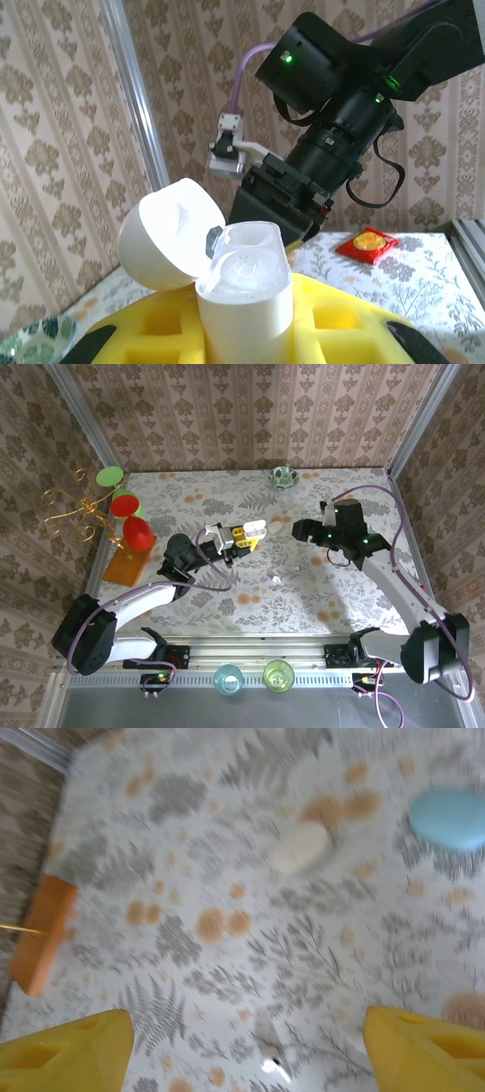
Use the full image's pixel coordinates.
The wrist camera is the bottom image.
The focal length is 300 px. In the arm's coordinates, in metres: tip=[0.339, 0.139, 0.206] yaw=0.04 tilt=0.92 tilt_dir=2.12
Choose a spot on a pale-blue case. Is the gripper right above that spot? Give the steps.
Pale-blue case: at (451, 818)
Going straight down, the gripper lands at: (370, 1014)
Error right in the image ≈ 0.085 m
Error up in the image ≈ 0.138 m
Image right, in the arm's axes = (cos(yaw), sin(yaw)) = (cos(0.04), sin(0.04)) = (0.999, 0.040)
Image up, in the arm's axes = (-sin(yaw), cos(yaw)) = (-0.040, 0.999)
Move = error right × image right + error up × image up = 0.085 × (0.999, 0.040) + 0.138 × (-0.040, 0.999) = (0.079, 0.141) m
Target = tip + move = (0.339, 0.139) + (0.079, 0.141) = (0.418, 0.280) m
Length of the move = √(0.079² + 0.141²) = 0.162 m
Lined up (within 0.02 m)? 0.162 ≥ 0.02, so no
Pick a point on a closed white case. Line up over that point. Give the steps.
Closed white case: at (301, 846)
Going straight down, the gripper lands at: (370, 1014)
Error right in the image ≈ -0.033 m
Error up in the image ≈ 0.151 m
Image right, in the arm's axes = (cos(yaw), sin(yaw)) = (cos(0.04), sin(0.04)) = (0.999, 0.040)
Image up, in the arm's axes = (-sin(yaw), cos(yaw)) = (-0.040, 0.999)
Move = error right × image right + error up × image up = -0.033 × (0.999, 0.040) + 0.151 × (-0.040, 0.999) = (-0.039, 0.150) m
Target = tip + move = (0.339, 0.139) + (-0.039, 0.150) = (0.300, 0.289) m
Length of the move = √((-0.039)² + 0.150²) = 0.155 m
Already lined up (within 0.02 m)? 0.155 ≥ 0.02, so no
